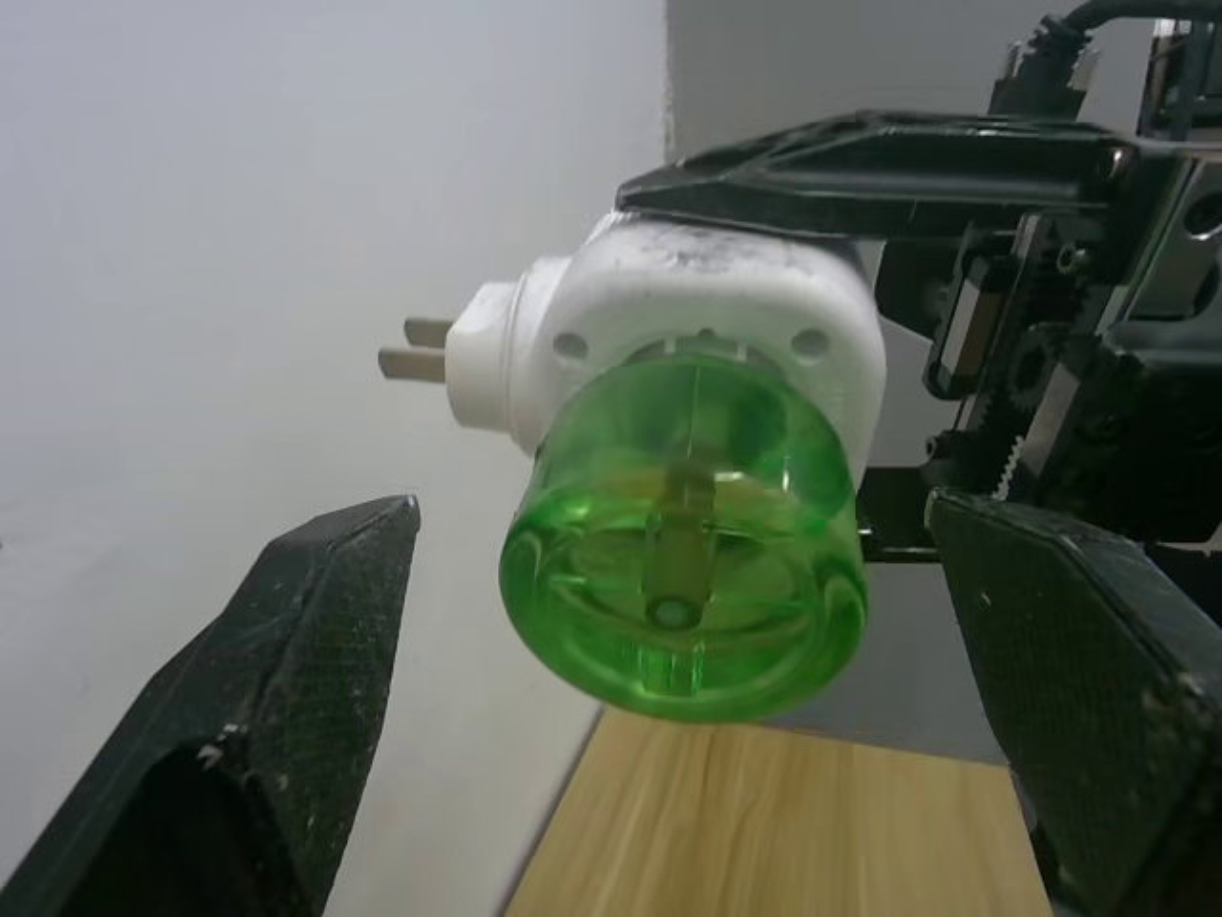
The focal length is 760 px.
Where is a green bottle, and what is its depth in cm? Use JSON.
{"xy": [680, 558], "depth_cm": 8.9}
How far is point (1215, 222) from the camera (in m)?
0.10
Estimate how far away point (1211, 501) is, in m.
0.11
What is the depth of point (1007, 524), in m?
0.09
